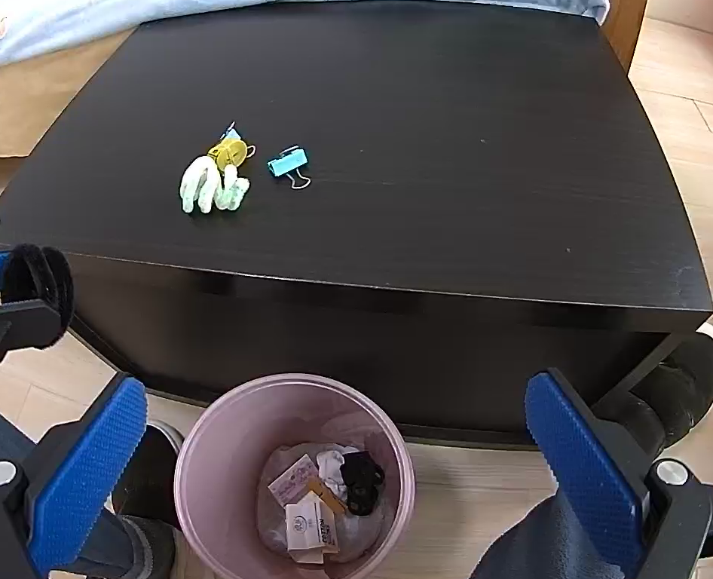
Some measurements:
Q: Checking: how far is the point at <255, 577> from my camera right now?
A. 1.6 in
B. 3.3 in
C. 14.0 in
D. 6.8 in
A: C
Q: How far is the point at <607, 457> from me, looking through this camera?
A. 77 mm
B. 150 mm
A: A
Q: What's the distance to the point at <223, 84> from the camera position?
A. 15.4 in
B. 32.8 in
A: A
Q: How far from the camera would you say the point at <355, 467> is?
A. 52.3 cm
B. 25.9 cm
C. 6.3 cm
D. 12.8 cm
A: A
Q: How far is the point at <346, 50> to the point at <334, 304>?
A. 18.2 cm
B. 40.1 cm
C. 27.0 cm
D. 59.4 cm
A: C
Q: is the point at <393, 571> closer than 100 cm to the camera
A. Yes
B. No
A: A
